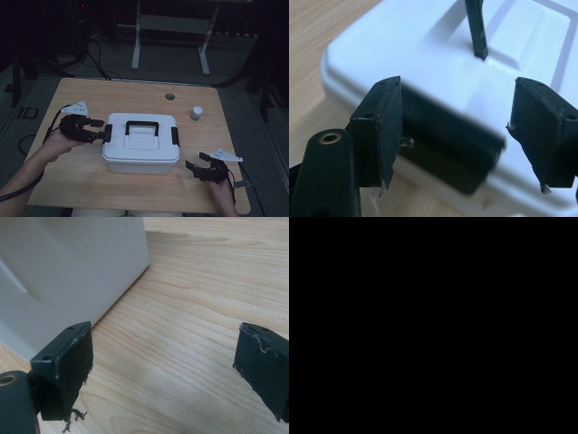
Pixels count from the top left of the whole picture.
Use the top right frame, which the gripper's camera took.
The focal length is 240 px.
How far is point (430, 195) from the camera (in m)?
0.239
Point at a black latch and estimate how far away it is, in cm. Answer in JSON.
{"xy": [444, 149], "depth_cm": 12.8}
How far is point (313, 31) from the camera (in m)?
0.345
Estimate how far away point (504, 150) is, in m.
0.122
